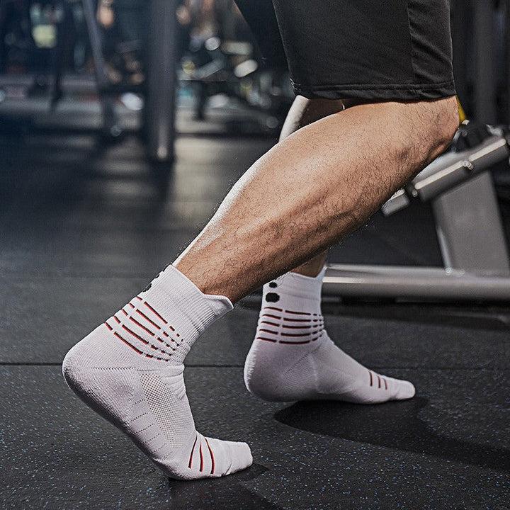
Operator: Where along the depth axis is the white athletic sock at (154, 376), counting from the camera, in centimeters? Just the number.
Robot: 132.0
